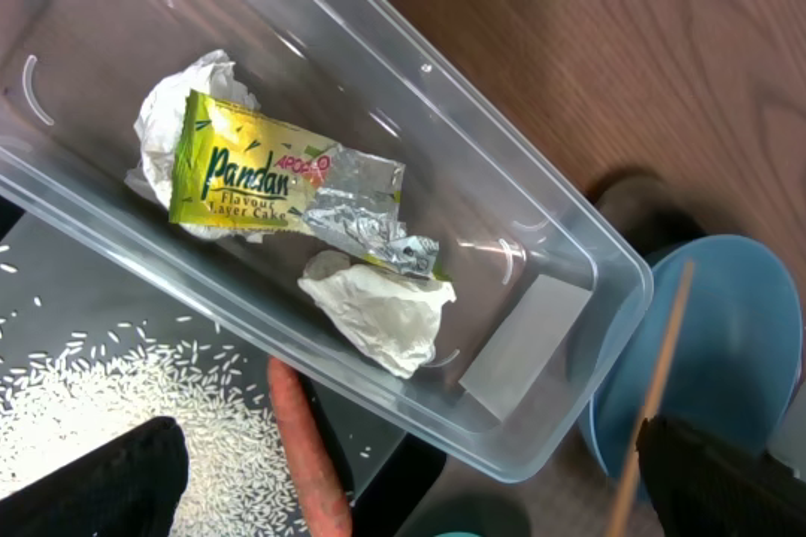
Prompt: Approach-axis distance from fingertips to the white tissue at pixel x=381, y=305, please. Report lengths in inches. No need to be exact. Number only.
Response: 6

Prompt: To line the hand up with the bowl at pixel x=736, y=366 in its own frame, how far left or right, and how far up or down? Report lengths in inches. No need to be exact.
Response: right: 11, down: 7

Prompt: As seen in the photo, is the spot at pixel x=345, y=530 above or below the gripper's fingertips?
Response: Below

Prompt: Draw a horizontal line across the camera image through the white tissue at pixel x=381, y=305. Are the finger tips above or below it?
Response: Below

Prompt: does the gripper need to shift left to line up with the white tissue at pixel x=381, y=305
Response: Yes

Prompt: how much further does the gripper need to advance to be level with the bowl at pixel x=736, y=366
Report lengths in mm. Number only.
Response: 254

